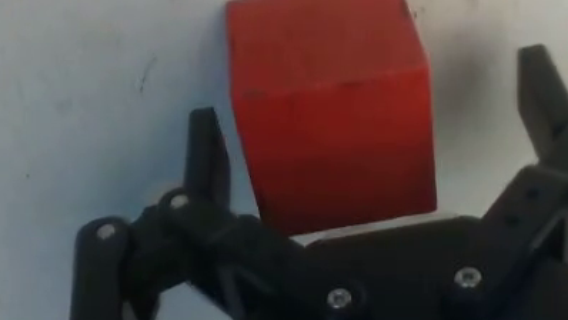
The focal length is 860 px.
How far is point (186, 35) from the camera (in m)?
0.254
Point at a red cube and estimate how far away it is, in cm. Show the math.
Pixel: (327, 60)
Endpoints: (237, 123), (428, 87)
Apparent span = sqrt((428 - 237)**2 + (123 - 87)**2) = 194 px
True span ~ 4.8 cm
Distance from the camera = focal length * true span / apparent span = 860 * 4.8 / 194 = 21.3 cm
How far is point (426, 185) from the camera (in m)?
0.232
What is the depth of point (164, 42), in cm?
25.5
